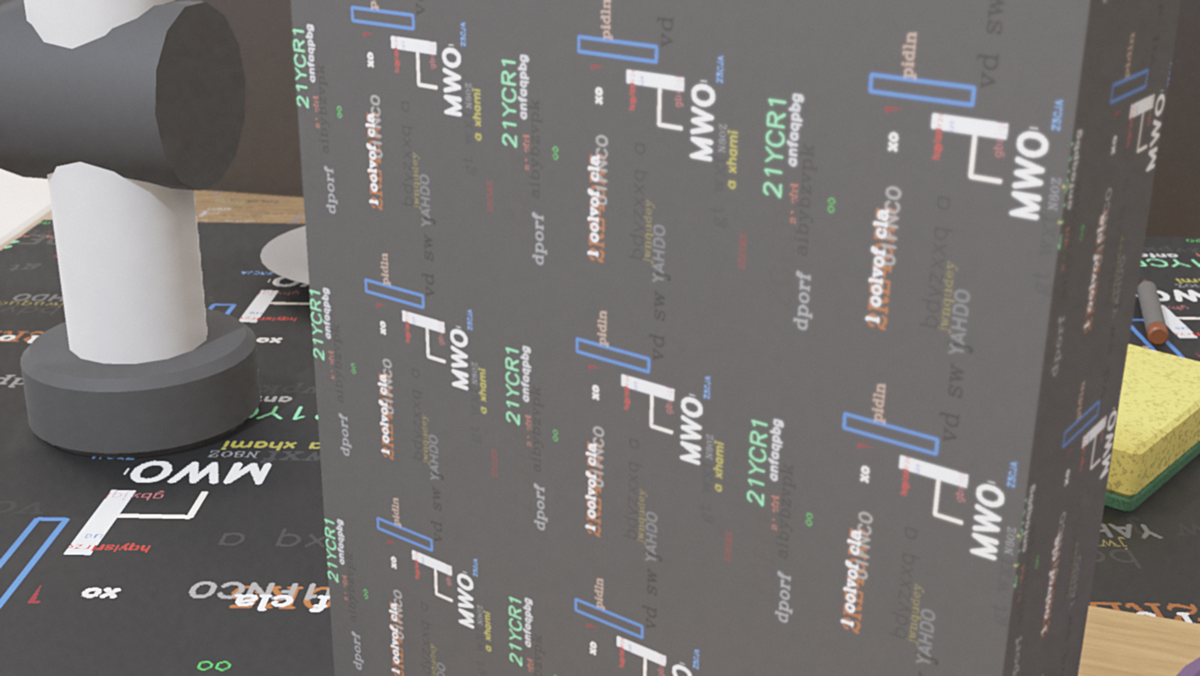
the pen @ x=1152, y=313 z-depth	28.9 inches
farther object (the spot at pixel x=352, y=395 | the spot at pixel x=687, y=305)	the spot at pixel x=352, y=395
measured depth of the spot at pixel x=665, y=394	11.9 inches
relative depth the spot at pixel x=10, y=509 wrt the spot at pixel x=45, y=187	-42.1 inches
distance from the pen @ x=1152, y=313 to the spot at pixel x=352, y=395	20.0 inches
